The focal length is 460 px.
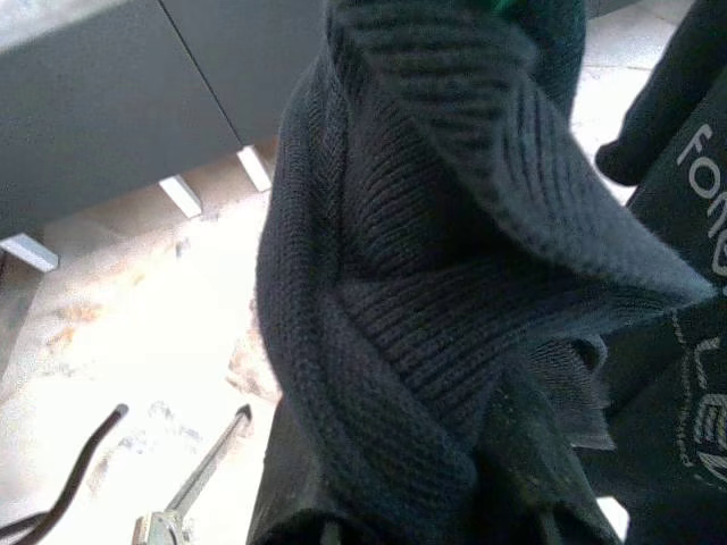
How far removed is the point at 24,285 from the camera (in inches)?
41.97

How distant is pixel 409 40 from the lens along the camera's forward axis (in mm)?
66

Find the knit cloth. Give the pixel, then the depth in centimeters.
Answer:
(431, 283), 5.9 centimeters

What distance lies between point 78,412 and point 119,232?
43.1cm

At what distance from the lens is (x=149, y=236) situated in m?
1.06

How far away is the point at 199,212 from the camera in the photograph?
3.482 ft

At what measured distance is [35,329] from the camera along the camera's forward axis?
992 mm

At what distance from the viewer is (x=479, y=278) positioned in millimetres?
61

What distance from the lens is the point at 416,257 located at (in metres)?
0.06

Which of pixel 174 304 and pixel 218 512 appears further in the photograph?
pixel 174 304

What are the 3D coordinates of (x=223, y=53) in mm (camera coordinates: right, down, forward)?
(-214, -336, 685)

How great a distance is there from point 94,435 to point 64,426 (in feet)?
0.46

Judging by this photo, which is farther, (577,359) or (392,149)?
(577,359)

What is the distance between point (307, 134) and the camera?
71 mm

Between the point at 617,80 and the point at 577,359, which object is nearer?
the point at 577,359

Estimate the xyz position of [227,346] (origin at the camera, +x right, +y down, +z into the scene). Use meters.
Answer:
(-0.263, 0.135, 0.877)

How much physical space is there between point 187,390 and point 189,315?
0.16 meters

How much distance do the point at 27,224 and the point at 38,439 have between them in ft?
1.34
